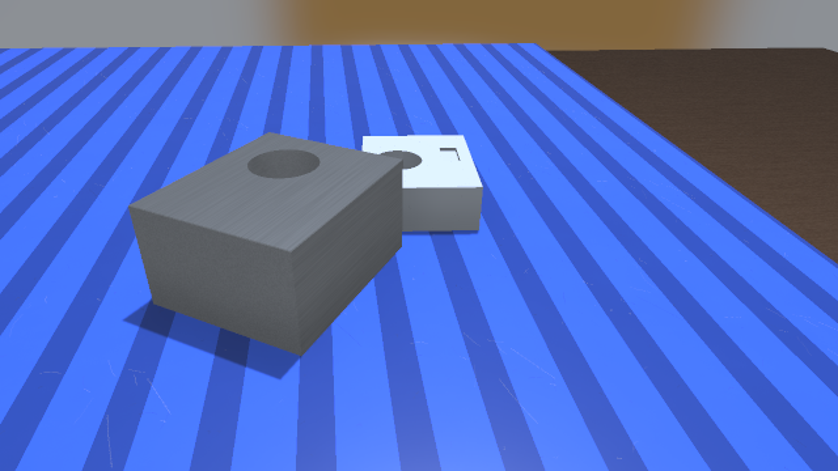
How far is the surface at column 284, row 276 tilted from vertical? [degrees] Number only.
0
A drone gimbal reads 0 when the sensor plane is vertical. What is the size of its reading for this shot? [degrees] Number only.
31
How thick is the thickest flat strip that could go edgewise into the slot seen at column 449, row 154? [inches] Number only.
0.6
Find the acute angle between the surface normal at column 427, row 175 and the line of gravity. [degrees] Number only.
0
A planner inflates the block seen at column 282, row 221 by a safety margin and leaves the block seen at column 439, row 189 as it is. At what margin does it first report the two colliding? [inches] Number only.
0.2
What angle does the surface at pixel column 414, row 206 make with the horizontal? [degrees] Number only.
90
